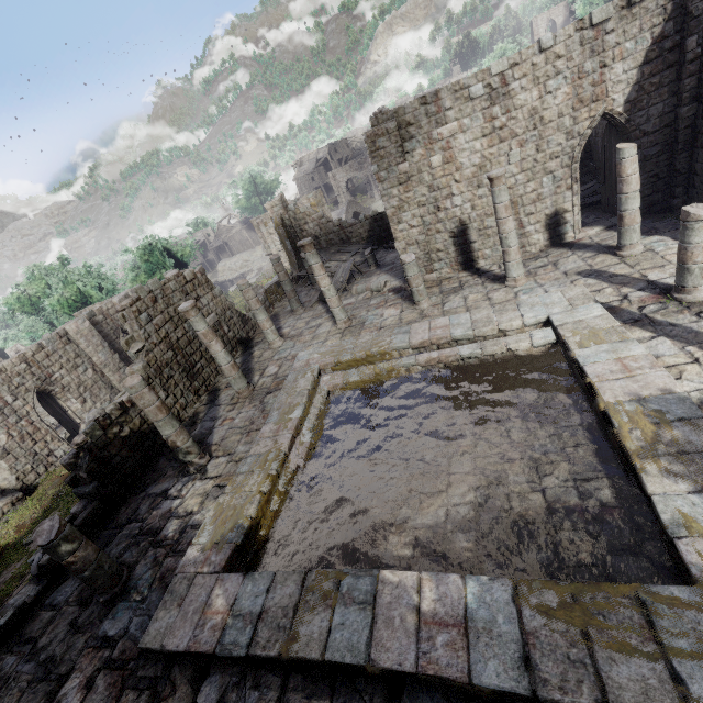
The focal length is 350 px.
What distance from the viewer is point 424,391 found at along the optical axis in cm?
1009

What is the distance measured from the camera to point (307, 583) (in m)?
6.01

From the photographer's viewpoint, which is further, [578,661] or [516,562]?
[516,562]

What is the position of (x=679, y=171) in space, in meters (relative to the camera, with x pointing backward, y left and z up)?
(-12.16, -11.34, 6.21)

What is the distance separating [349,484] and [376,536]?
1.59 m

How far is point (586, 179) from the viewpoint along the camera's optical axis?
18.9 metres

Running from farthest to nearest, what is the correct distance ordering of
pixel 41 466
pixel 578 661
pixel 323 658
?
pixel 41 466
pixel 323 658
pixel 578 661

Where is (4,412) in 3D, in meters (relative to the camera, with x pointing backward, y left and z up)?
(-18.12, 17.87, -3.14)

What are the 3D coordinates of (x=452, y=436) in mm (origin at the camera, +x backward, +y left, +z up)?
(-8320, -2379, -2015)

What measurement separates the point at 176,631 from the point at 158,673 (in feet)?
2.22

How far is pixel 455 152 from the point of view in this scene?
1340 centimetres

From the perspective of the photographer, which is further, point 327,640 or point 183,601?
point 183,601

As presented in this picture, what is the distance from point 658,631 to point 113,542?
11.5m

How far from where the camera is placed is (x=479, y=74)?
12.1m

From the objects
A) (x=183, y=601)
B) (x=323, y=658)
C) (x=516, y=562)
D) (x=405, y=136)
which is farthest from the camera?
(x=405, y=136)

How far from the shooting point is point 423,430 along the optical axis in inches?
349

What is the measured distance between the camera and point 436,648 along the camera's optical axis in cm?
456

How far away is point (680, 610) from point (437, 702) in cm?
308

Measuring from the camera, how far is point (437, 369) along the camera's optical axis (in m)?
10.7

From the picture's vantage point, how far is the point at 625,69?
11.3 metres

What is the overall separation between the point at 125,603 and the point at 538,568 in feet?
27.5

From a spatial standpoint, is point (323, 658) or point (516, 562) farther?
point (516, 562)

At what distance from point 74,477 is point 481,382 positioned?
39.4 ft
